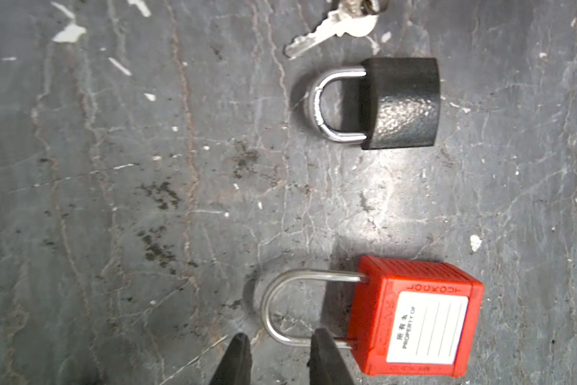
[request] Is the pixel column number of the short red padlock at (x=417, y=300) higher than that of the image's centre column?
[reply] yes
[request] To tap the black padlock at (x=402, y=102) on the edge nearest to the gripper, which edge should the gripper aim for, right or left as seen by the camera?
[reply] left
